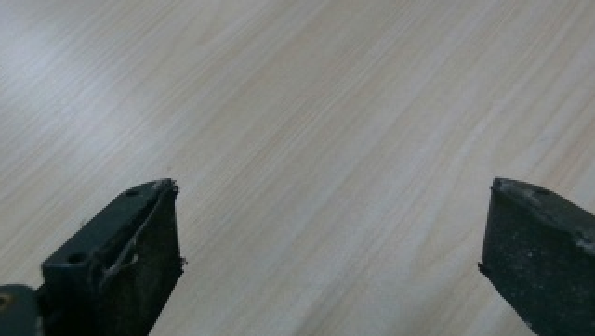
**Question:** What's the distance from my viewpoint to the point at column 287, row 101 (centimetres)? Leave out the unit.
**Answer:** 19.4

**Question:** Which of the point at column 296, row 270 and the point at column 153, row 52 is at the front, depth-wise?
**Answer:** point at column 296, row 270

**Question:** What is the distance between the point at column 478, row 123 and the point at column 153, row 52, measured point to point (centimetres)? Leave out the unit.
**Answer:** 19.1

